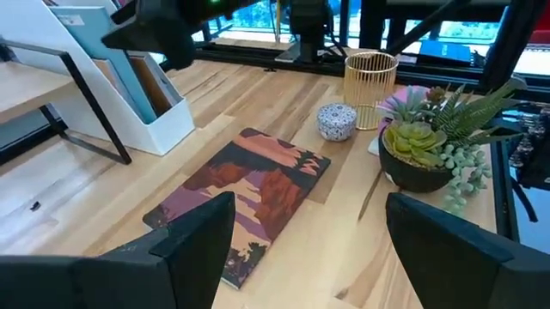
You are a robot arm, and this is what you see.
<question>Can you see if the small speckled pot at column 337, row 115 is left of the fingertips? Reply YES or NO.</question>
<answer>NO</answer>
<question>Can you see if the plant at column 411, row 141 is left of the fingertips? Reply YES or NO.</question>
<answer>NO</answer>
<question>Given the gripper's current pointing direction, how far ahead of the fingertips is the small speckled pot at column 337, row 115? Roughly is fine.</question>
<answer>0.35m</answer>
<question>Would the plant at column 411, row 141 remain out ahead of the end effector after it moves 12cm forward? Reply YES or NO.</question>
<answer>YES</answer>
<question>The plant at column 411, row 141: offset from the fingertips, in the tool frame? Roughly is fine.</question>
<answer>0.14m right, then 0.04m down, then 0.21m forward</answer>
